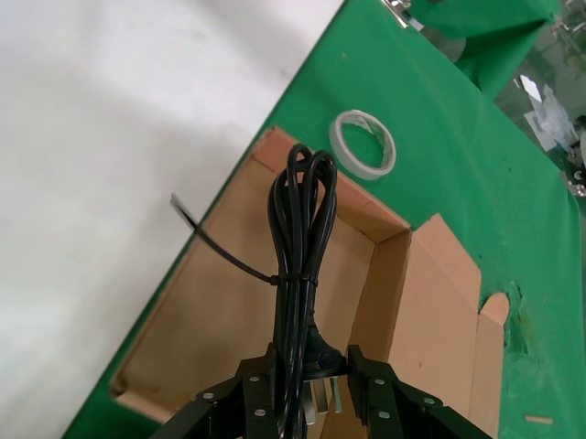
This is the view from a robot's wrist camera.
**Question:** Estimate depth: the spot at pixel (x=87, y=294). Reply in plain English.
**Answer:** Maybe 25.0 cm.

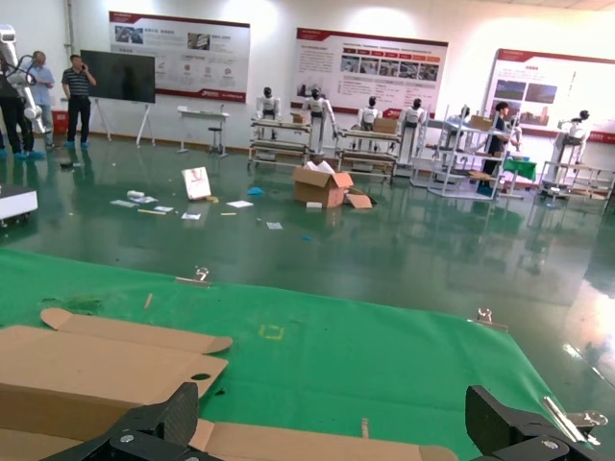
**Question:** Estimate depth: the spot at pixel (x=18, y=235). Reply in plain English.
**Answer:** Maybe 260.1 cm.

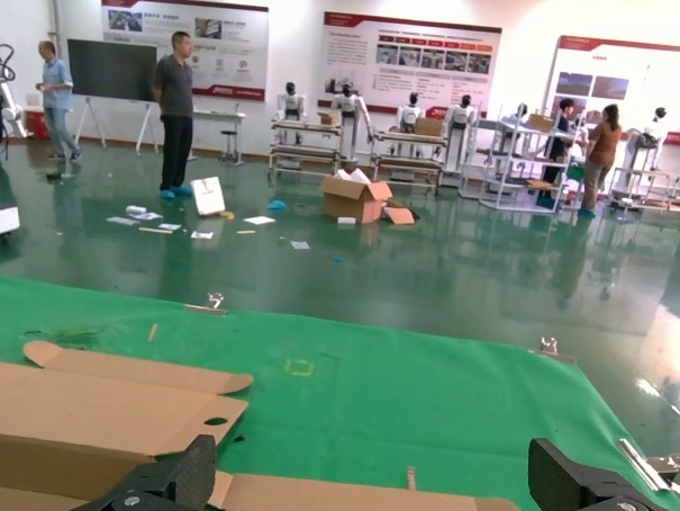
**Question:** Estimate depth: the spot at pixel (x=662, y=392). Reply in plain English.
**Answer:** Maybe 191.9 cm.

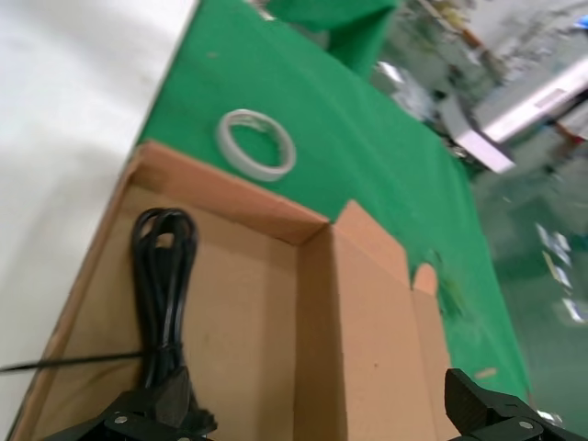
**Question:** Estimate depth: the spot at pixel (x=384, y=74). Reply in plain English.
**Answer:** Maybe 275.2 cm.

